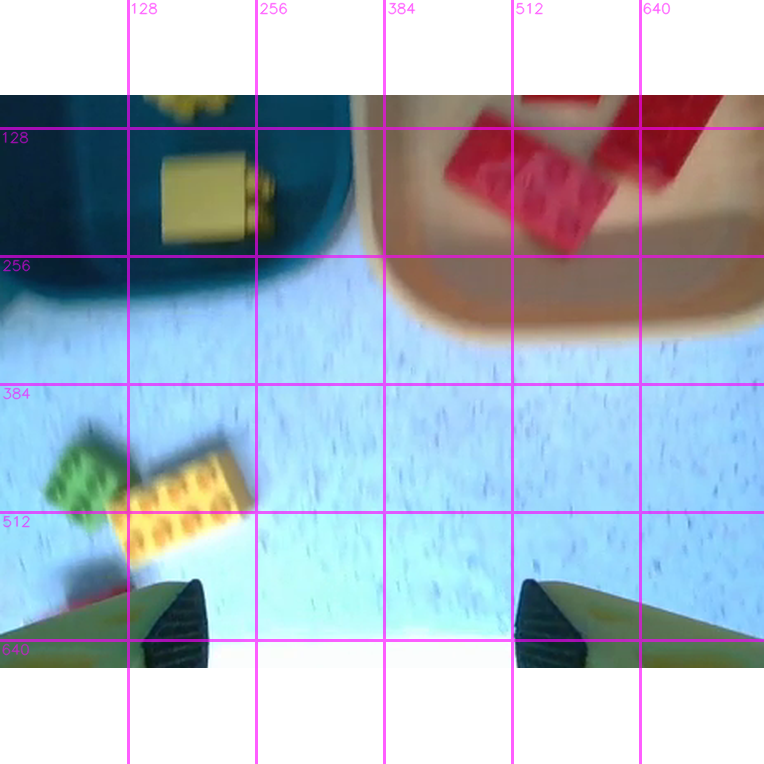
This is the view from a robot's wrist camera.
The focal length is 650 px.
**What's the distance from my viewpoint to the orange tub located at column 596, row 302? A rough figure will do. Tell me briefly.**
The depth is 276 millimetres.

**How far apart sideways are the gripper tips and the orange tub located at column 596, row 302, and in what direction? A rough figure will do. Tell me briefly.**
It's 102 millimetres to the right.

